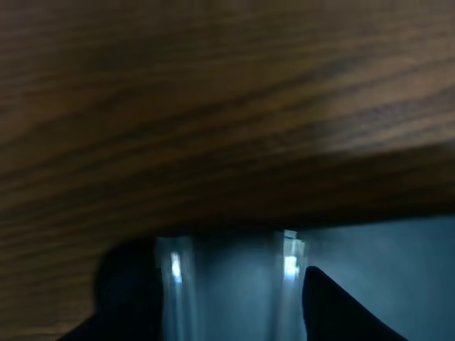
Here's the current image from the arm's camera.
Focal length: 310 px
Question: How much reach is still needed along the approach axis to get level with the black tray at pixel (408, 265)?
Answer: Still 4.7cm.

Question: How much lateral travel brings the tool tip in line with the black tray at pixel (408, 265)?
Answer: About 8.4cm to the right, I think.

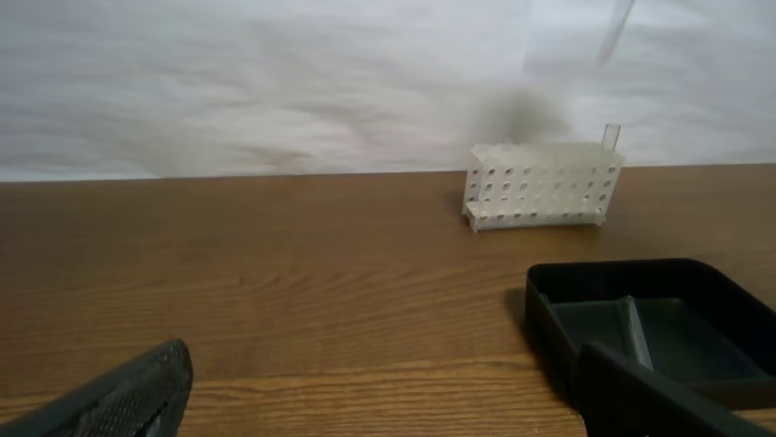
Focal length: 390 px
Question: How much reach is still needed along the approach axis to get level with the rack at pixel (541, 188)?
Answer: Still 38.6cm.

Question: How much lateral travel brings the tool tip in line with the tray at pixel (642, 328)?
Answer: About 22.2cm to the right, I think.

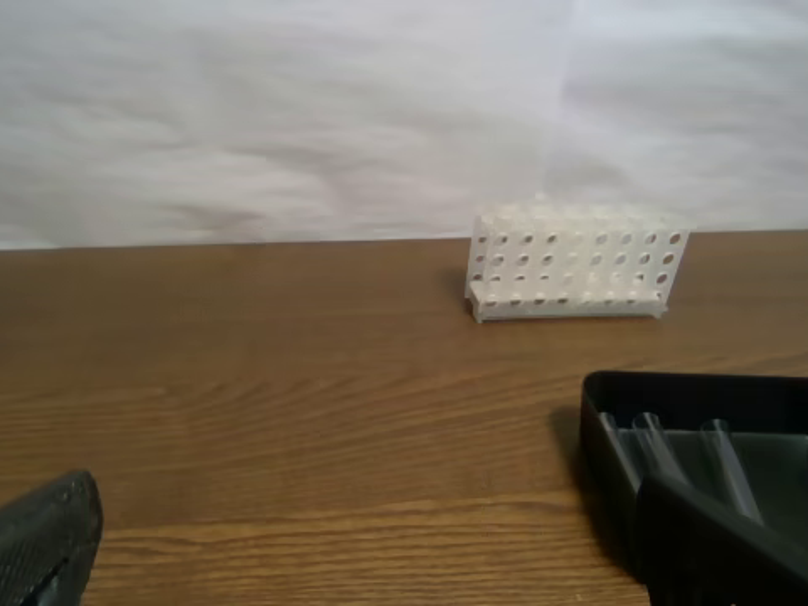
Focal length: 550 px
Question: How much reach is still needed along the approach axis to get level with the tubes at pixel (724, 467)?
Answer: Still 20.1cm.

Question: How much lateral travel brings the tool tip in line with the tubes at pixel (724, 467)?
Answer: About 21.5cm to the right, I think.

